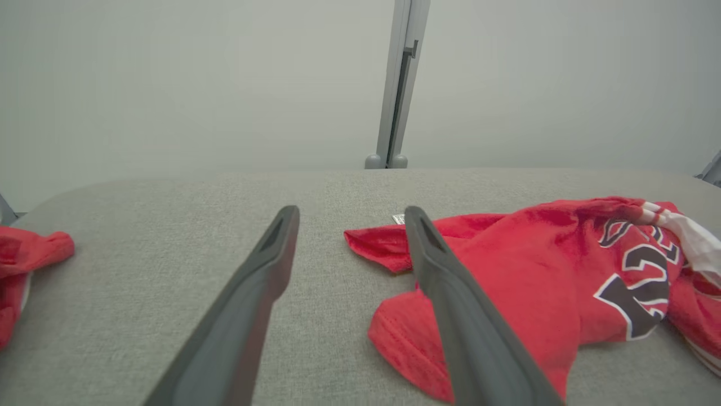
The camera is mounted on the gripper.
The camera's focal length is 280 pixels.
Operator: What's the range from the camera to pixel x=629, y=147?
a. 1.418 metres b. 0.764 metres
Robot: b
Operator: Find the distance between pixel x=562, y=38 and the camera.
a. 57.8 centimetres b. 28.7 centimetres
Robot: a
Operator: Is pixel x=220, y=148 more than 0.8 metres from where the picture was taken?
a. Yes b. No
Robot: b
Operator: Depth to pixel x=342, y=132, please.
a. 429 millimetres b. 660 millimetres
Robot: b
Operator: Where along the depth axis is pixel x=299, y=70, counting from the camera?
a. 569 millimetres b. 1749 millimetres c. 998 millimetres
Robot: a
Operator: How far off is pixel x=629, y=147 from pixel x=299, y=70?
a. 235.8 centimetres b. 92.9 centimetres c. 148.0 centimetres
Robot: b
